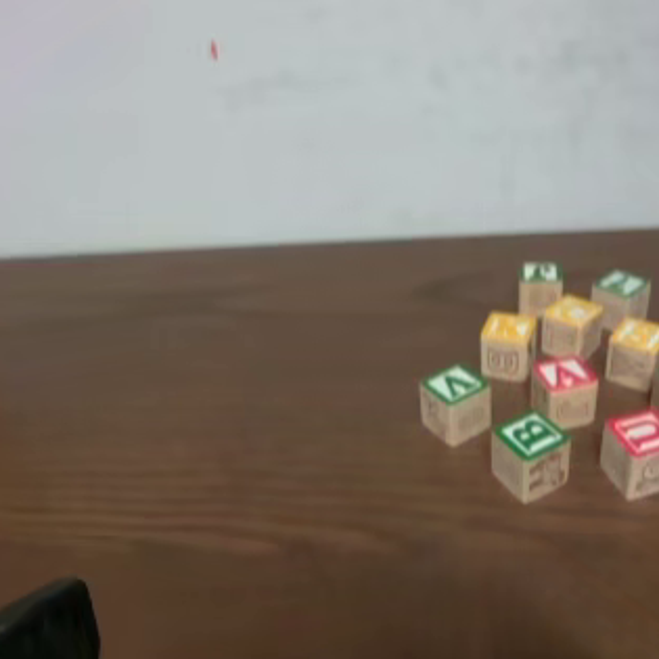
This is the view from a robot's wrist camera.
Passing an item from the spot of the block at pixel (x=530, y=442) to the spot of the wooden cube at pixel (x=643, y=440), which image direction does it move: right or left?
right

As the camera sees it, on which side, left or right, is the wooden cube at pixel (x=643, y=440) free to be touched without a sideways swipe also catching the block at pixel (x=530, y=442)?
right

